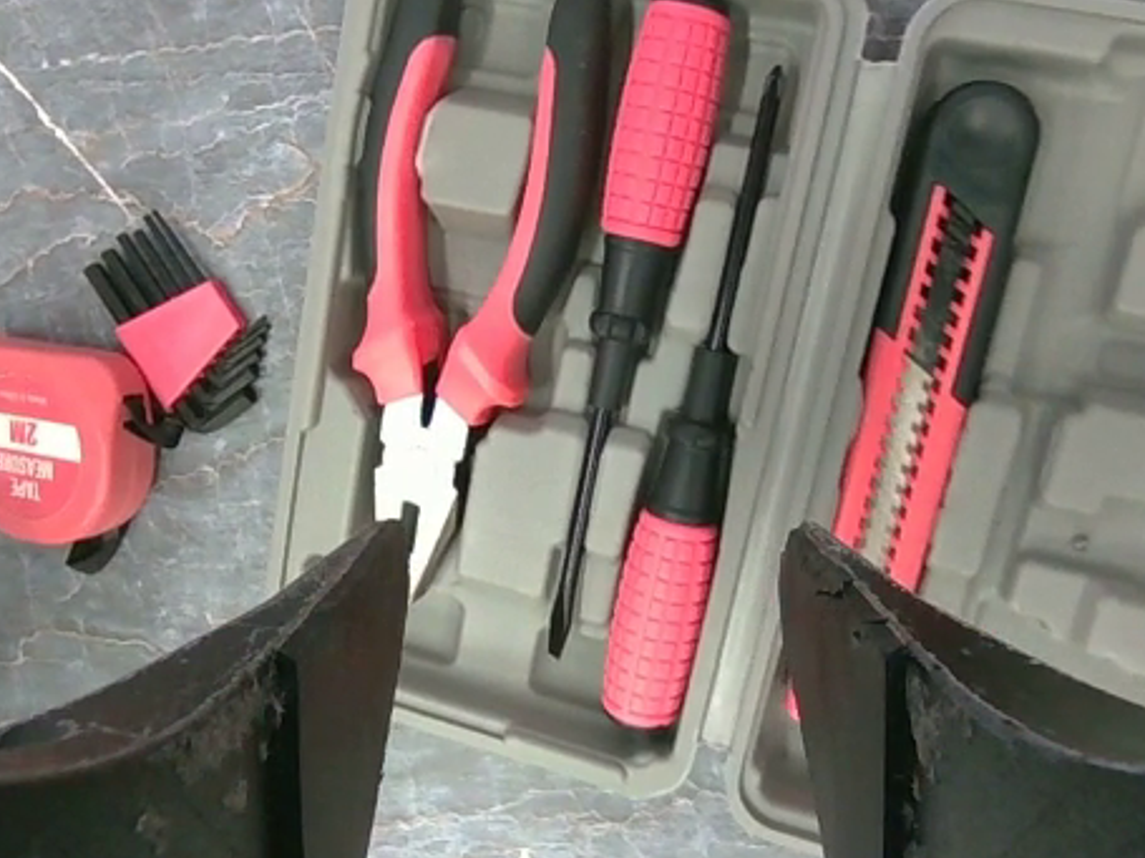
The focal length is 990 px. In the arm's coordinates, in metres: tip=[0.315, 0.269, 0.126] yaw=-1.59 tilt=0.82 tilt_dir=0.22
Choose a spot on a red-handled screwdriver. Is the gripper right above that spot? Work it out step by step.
Red-handled screwdriver: pixel (668, 572)
Spot straight below the gripper: (686, 469)
Offset right in the image ≈ -0.005 m
Offset up in the image ≈ -0.024 m
Image right, in the arm's axes = (cos(yaw), sin(yaw)) = (cos(-1.59), sin(-1.59)) = (-0.019, -1.000)
Image up, in the arm's axes = (-sin(yaw), cos(yaw)) = (1.000, -0.019)
Move = offset right × image right + offset up × image up = -0.005 × (-0.019, -1.000) + (-0.024) × (1.000, -0.019) = (-0.024, 0.005) m
Goal = tip + move = (0.315, 0.269) + (-0.024, 0.005) = (0.291, 0.274) m
Length of the move = √((-0.024)² + 0.005²) = 0.025 m
Lined up (within 0.02 m)? 0.025 ≥ 0.02, so no
